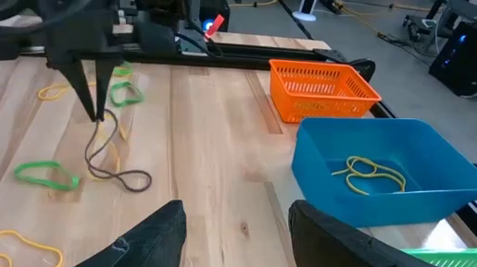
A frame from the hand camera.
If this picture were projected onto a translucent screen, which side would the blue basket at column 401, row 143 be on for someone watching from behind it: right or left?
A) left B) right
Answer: A
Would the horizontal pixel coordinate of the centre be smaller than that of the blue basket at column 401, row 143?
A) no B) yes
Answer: B
